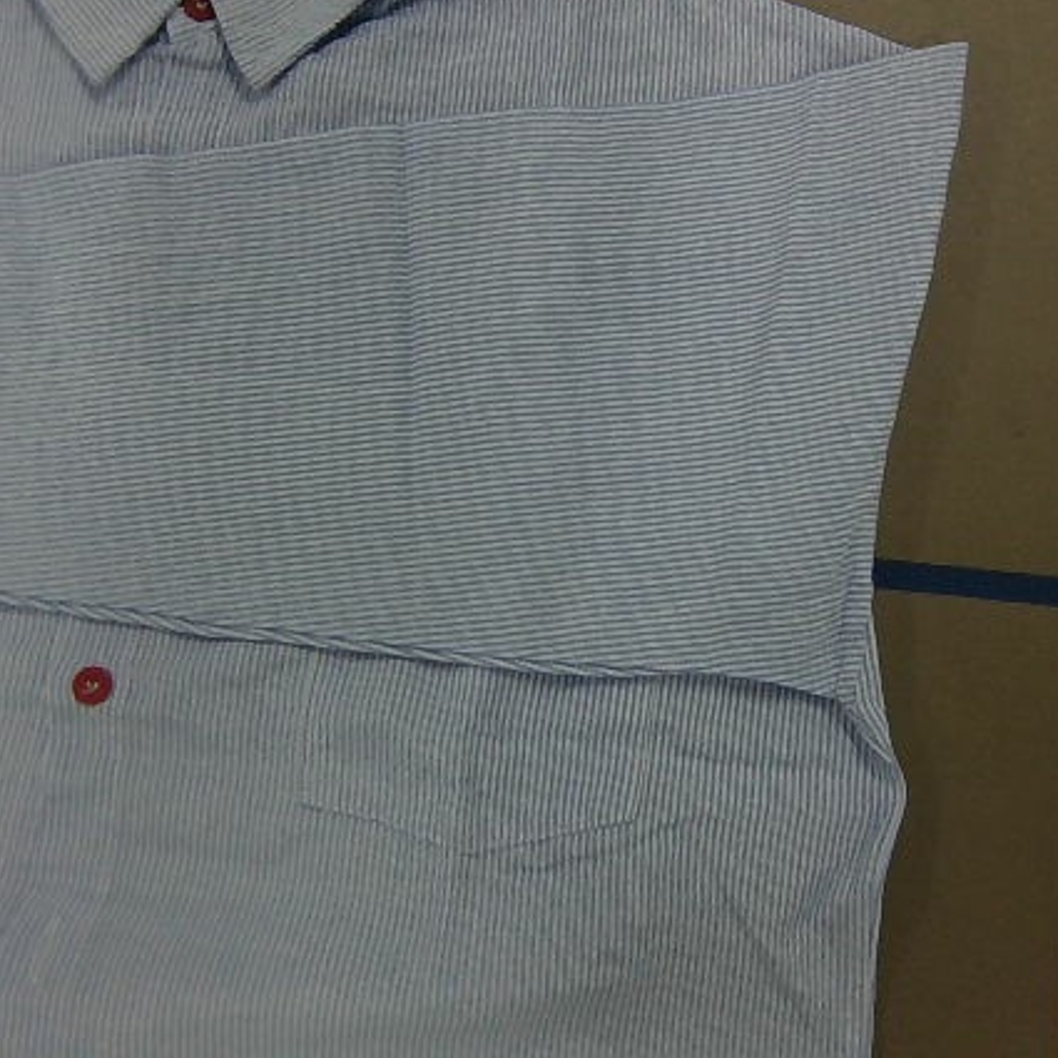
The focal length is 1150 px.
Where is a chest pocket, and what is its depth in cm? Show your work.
Position in the image: (469, 760)
Opposite edges: (303, 745), (645, 776)
Apparent size = √((645 − 303)² + (776 − 745)²) = 343 px
True size ≈ 11.1 cm
Depth = focal length × true size ÷ apparent size = 1150 × 11.1 ÷ 343 = 37.2 cm
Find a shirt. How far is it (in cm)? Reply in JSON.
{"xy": [357, 324], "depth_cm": 39.0}
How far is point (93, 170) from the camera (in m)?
0.394
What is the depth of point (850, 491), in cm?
37.3
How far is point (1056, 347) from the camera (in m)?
0.394
